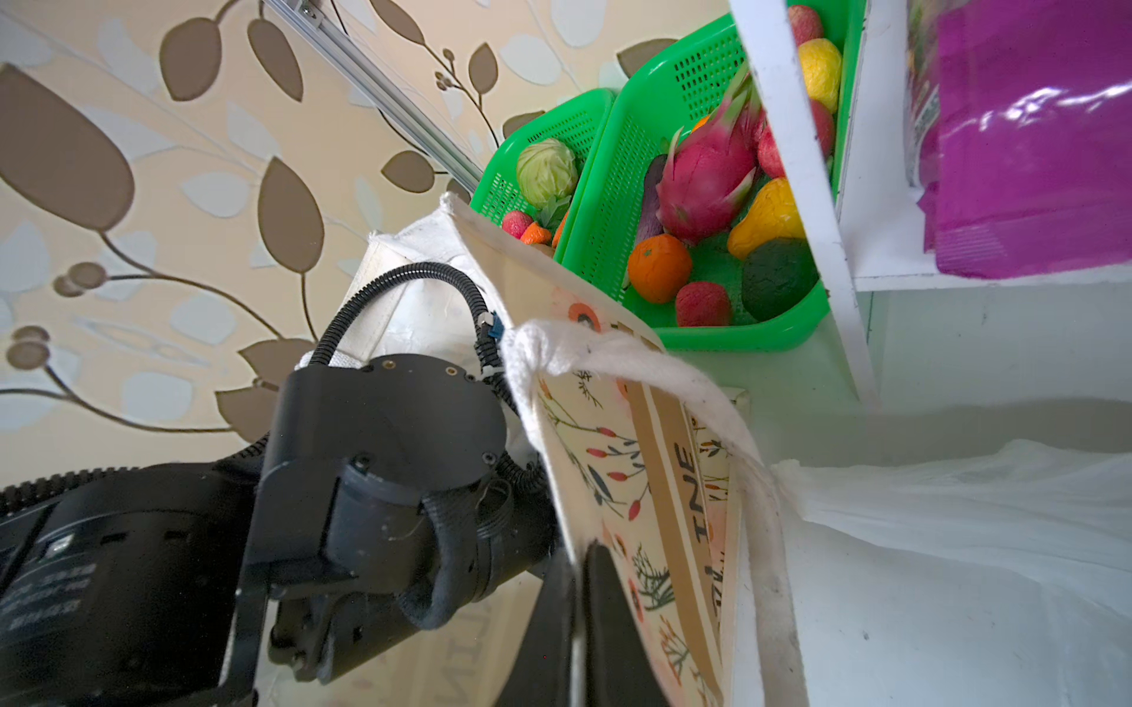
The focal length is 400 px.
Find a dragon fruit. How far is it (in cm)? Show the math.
Pixel: (705, 185)
Opposite edges: (672, 140), (756, 166)
Span in the image = sqrt((756 - 672)**2 + (166 - 140)**2) = 88 px
Real span ~ 8.4 cm
Distance = focal length * real span / span in the image = 400 * 8.4 / 88 = 38.2 cm
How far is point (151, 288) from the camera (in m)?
0.478
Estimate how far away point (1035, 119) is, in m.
0.103
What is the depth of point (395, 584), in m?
0.133
